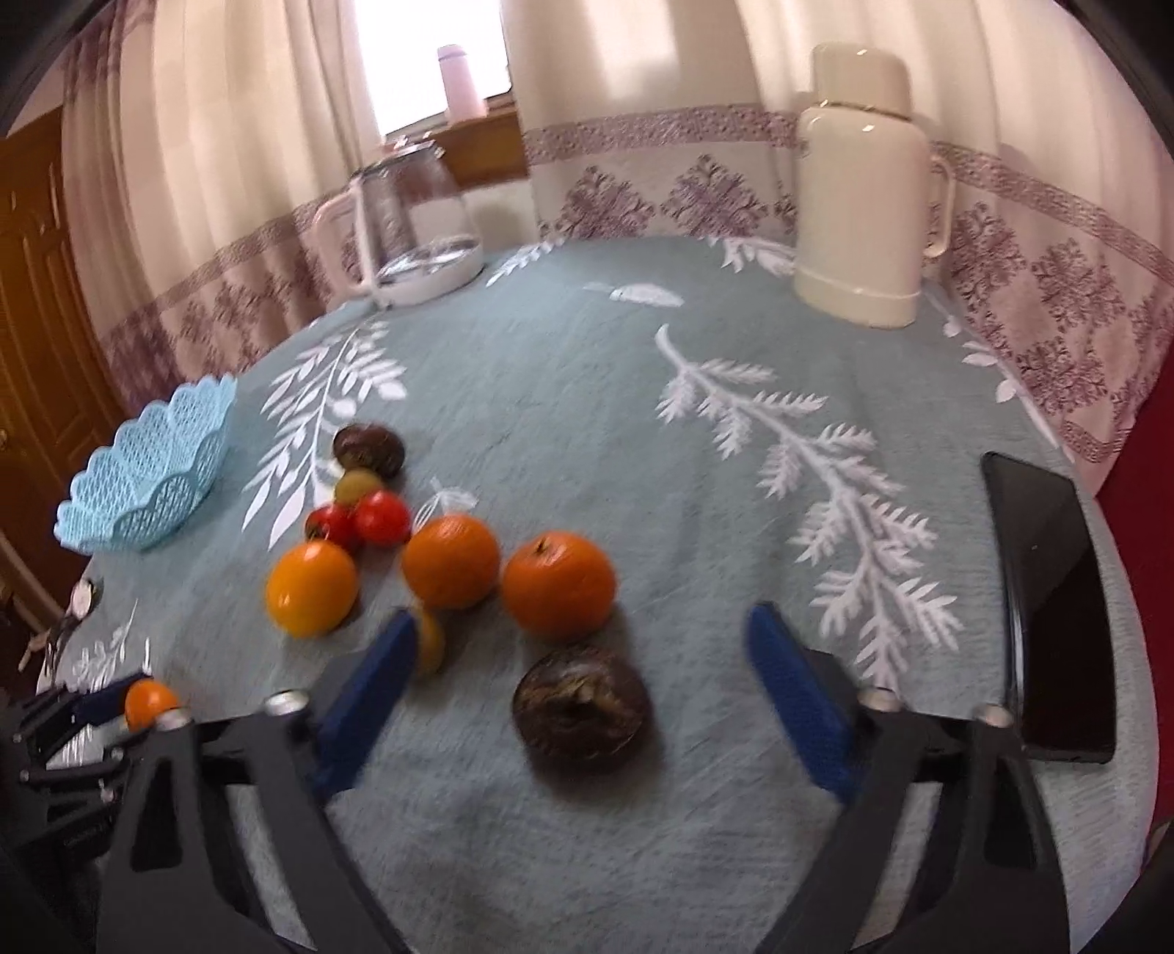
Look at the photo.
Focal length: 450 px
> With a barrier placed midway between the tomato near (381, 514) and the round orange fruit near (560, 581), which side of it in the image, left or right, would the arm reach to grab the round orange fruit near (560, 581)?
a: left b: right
b
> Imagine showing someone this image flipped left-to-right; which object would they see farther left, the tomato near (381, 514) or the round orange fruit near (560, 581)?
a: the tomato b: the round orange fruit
b
